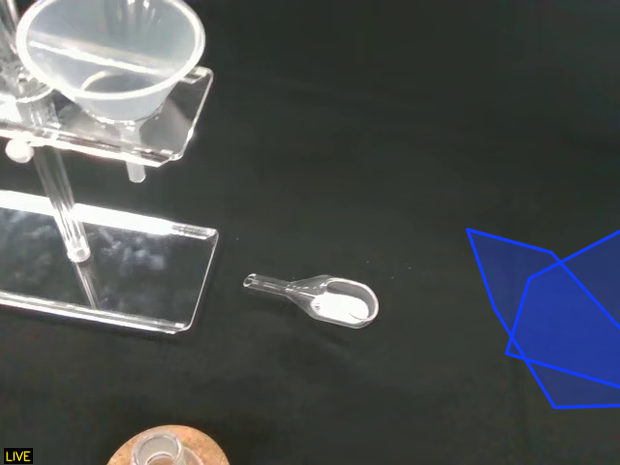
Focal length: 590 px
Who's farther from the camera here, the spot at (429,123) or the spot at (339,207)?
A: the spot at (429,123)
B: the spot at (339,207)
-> A: the spot at (429,123)
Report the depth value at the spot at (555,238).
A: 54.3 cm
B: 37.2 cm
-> A: 54.3 cm
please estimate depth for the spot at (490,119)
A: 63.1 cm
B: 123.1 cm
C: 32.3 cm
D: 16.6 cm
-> A: 63.1 cm
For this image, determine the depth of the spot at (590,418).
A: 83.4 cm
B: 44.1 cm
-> B: 44.1 cm
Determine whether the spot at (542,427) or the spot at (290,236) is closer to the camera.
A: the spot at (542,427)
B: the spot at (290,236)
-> A: the spot at (542,427)
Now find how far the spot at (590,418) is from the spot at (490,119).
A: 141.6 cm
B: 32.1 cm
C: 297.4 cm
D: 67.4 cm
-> B: 32.1 cm
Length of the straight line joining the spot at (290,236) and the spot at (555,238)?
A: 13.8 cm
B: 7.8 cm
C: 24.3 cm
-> C: 24.3 cm
